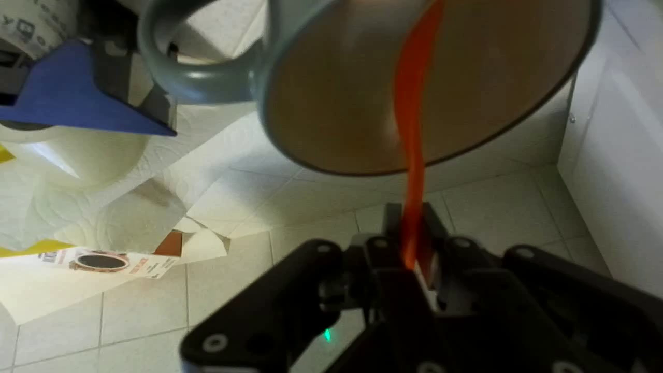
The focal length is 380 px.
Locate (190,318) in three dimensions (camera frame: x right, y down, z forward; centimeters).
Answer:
(-16.9, 15.5, 44.8)

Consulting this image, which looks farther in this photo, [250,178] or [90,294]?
[90,294]

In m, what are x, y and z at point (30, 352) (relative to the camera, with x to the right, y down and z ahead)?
(-0.370, 0.201, 0.463)

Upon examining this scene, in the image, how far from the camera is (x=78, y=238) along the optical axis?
0.245 metres

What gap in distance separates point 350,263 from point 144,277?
442 mm

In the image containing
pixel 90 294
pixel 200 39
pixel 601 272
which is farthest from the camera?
pixel 90 294

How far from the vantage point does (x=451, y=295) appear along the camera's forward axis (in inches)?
4.88

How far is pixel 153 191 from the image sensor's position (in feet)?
0.985

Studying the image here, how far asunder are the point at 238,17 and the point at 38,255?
339 mm

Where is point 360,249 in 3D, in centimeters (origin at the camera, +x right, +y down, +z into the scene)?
(0.9, 2.1, 13.0)

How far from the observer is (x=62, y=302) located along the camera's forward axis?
0.473 m

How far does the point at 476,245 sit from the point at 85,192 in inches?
7.90

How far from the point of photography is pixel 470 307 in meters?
0.103

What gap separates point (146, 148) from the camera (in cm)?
22.1

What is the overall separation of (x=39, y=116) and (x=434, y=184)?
1.232 ft

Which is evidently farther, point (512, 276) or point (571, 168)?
point (571, 168)

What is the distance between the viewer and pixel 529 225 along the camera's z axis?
0.427 meters

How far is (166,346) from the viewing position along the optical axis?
0.440m

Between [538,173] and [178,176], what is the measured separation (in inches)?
15.47

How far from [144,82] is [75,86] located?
0.031 meters

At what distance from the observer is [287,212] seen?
435 mm

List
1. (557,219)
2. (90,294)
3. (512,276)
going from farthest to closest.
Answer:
(90,294), (557,219), (512,276)

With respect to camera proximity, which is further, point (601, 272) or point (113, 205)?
point (601, 272)
